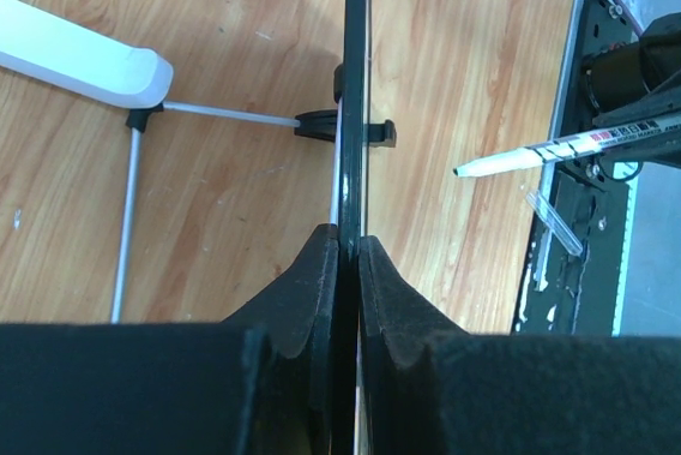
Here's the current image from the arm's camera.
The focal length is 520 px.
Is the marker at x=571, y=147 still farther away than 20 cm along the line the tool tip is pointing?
no
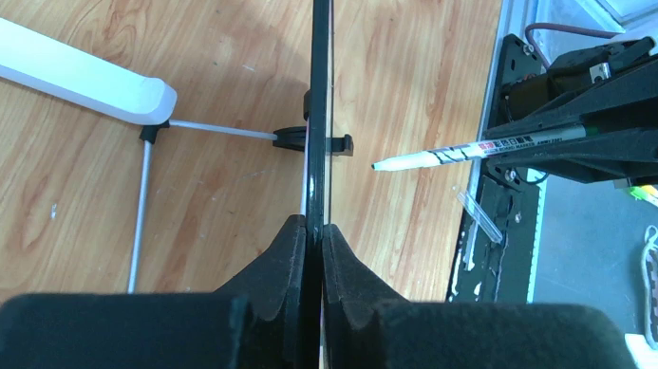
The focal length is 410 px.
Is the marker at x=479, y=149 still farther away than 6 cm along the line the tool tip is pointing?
yes
